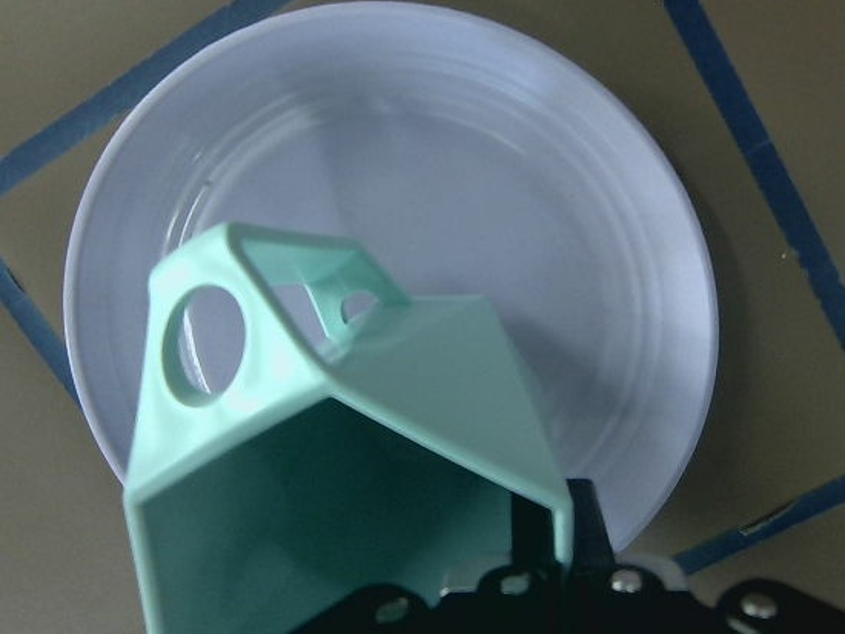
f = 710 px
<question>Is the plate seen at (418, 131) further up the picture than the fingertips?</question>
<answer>Yes.</answer>
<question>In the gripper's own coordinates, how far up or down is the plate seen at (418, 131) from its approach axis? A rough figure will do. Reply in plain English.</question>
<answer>Nudge it 93 mm up.</answer>
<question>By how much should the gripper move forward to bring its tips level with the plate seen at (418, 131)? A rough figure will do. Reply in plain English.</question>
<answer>About 75 mm, forward only.</answer>
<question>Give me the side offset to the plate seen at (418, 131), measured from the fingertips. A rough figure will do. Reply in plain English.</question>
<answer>About 37 mm to the left, I think.</answer>
